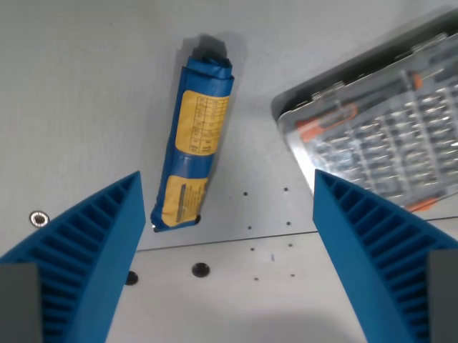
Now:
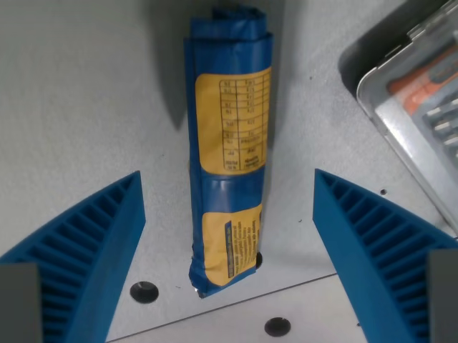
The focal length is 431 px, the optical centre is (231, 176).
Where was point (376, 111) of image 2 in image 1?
[286, 136]
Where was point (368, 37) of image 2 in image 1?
[291, 92]
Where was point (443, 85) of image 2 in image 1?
[326, 129]
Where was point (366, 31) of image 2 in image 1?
[290, 87]
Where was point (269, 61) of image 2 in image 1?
[229, 92]
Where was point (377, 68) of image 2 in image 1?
[291, 111]
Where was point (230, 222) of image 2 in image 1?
[185, 184]
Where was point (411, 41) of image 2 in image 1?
[313, 100]
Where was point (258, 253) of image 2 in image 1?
[198, 214]
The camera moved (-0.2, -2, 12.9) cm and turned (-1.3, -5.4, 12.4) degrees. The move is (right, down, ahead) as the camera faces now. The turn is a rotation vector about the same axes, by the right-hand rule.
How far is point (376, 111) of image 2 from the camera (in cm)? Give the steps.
In image 1: (286, 136)
Lens distortion: small
With the camera's turn undone = (286, 136) rotated by (1.3, 5.4, -12.4) degrees = (317, 110)
Disparity in x = 317 − 376 = -59 px
Pixels from centre = 317 − 231 = 86 px
Depth = (focal length × move right − pixels from centre × move ahead) ÷ disparity = (431 × (-0.2) − 86 × 12.9) ÷ (-59) = (-86.2 − 1109.4) ÷ (-59) = -1195.6 ÷ (-59) = 20.3 cm
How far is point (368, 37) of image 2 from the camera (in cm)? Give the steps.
In image 1: (291, 92)
Lens distortion: small
With the camera's turn undone = (291, 92) rotated by (1.3, 5.4, -12.4) degrees = (312, 65)
Disparity in x = 312 − 368 = -56 px
Pixels from centre = 312 − 231 = 81 px
Depth = (focal length × move right − pixels from centre × move ahead) ÷ disparity = (431 × (-0.2) − 81 × 12.9) ÷ (-56) = (-86.2 − 1044.9) ÷ (-56) = -1131.1 ÷ (-56) = 20.2 cm
